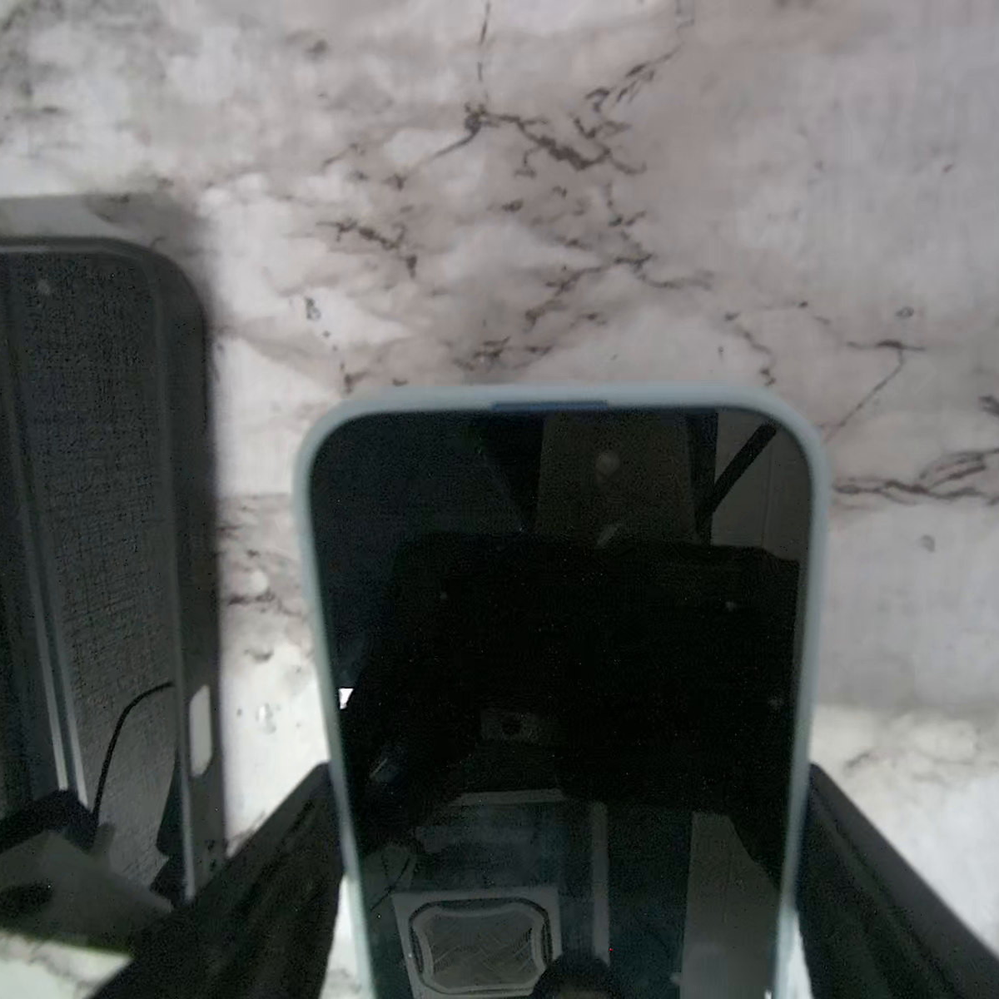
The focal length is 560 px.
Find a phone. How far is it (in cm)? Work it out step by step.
Pixel: (536, 827)
Opposite edges: (324, 693), (809, 693)
Apparent size = 809 - 324 = 485 px
True size ≈ 7.8 cm
Distance from the camera = focal length * true size / apparent size = 560 * 7.8 / 485 = 9.0 cm
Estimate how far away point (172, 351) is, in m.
0.113
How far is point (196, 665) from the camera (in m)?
0.121
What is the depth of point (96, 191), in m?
0.123
